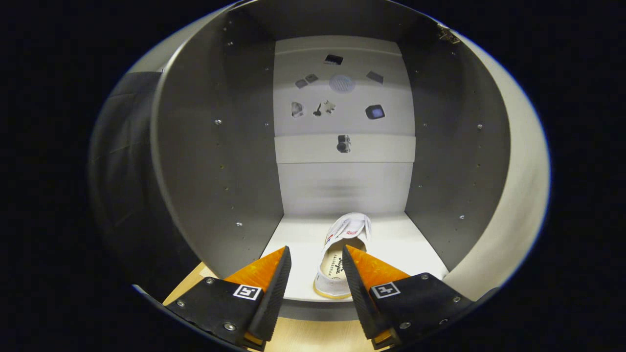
Taking depth into account, the shoe cabinet at <219, 162> and the back panel at <342, 98> are 0.309m apart.
In this image, the depth of point <228, 146> is roughly 0.189m.
From where the picture was taken, point <291, 224> is about 0.384m away.
The back panel at <342, 98> lies at roughly 0.326m from the camera.
The distance between the camera and point <306, 83> comes out to 0.321m.
Along the camera's viewing axis, the shoe cabinet at <219, 162> is 0.172m out.
